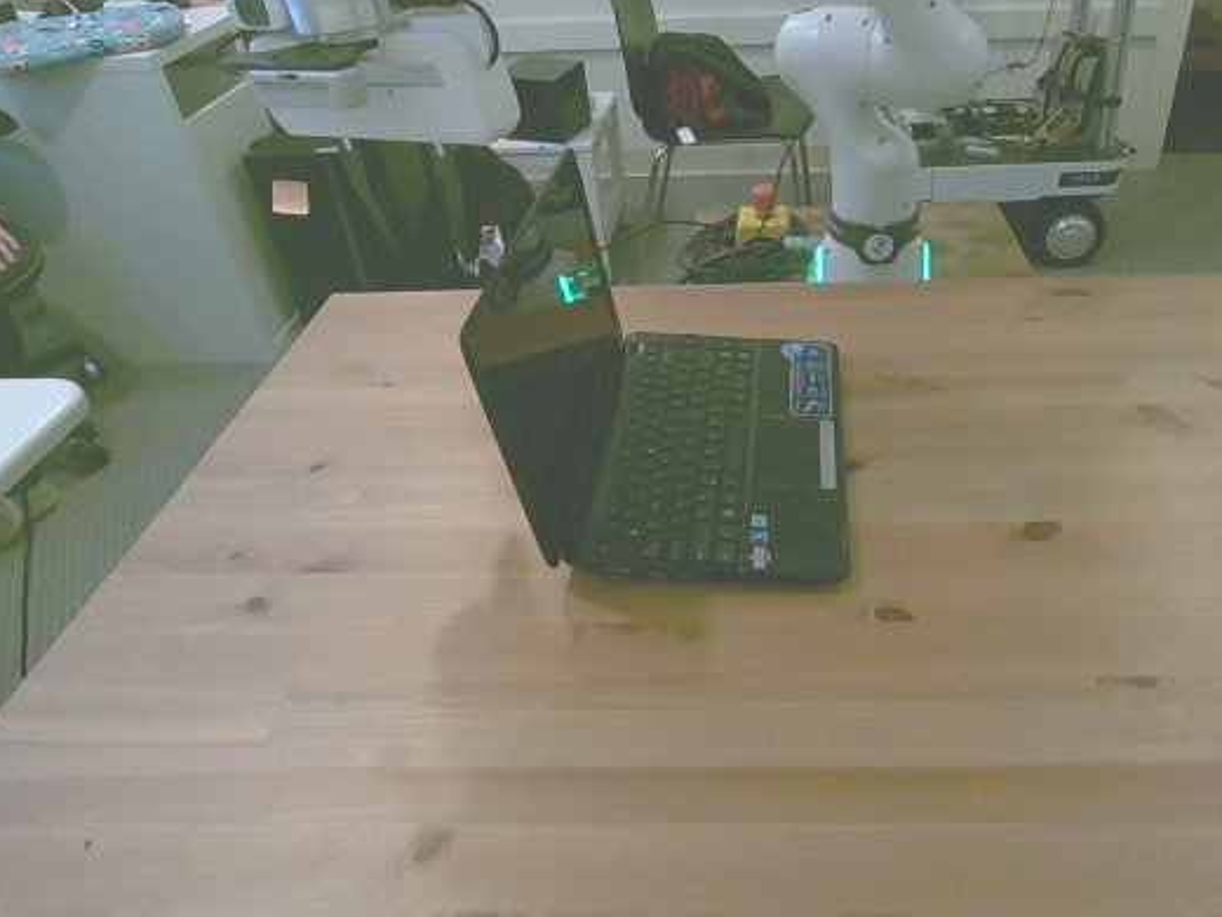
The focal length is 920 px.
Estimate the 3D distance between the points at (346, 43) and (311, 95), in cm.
7.3
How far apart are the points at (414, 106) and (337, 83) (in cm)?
6.5
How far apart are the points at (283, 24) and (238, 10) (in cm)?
4.6
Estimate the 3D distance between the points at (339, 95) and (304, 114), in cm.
4.3
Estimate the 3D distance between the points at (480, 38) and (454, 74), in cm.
2.7
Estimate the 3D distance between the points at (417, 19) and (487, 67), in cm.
5.4
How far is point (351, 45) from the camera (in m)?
0.59
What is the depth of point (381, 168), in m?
0.69
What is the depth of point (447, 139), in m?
0.62
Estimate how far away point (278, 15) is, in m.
0.58
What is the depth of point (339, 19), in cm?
56.9
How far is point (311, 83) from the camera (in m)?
0.64
